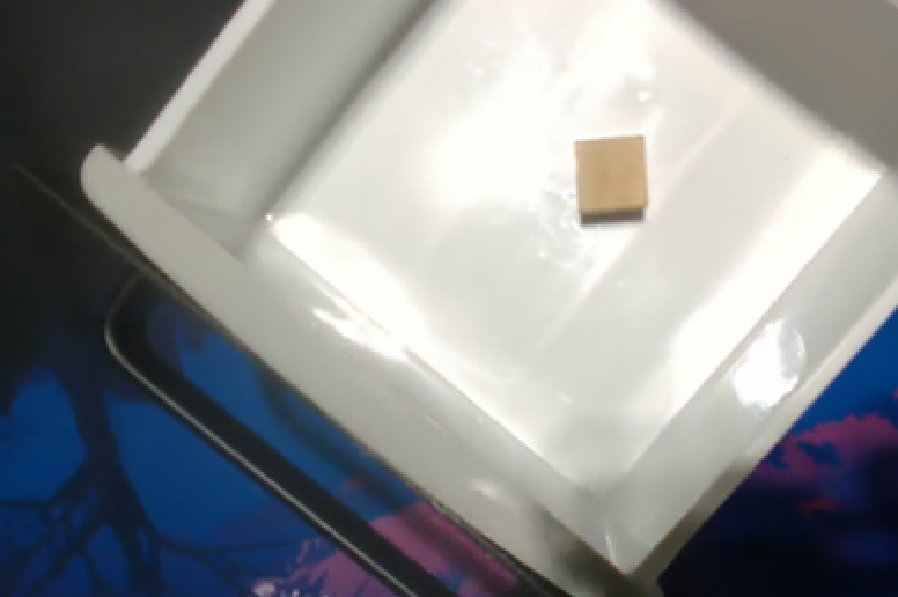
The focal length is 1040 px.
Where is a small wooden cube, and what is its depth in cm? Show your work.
Pixel: (612, 158)
Opposite edges: (609, 140), (614, 218)
Size in pixels = √((614 - 609)² + (218 - 140)²) = 78 px
True size ≈ 2.2 cm
Depth = focal length × true size / size in pixels = 1040 × 2.2 / 78 = 29.3 cm
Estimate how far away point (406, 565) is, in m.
0.284
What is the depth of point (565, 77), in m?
0.313
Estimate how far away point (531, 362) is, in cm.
32.3
